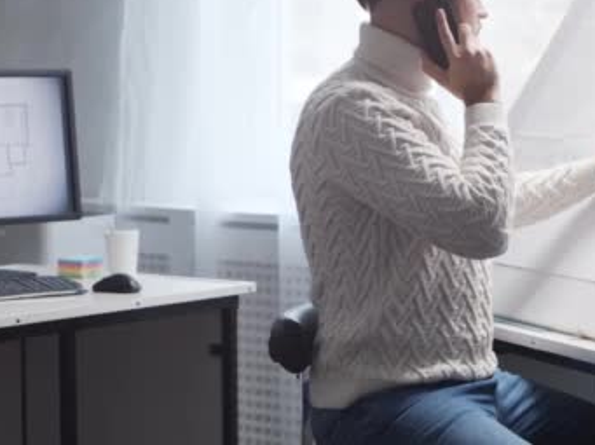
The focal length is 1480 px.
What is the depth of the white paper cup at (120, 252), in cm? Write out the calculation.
Endpoints: (122, 228), (122, 273)
Physical size ≈ 9.4 cm
Apparent size = 273 - 228 = 45 px
Depth = focal length × physical size / apparent size = 1480 × 9.4 / 45 = 309.2 cm
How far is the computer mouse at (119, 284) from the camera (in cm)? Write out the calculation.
Endpoints: (91, 286), (141, 286)
Physical size ≈ 9.6 cm
Apparent size = 141 - 91 = 50 px
Depth = focal length × physical size / apparent size = 1480 × 9.6 / 50 = 284.2 cm
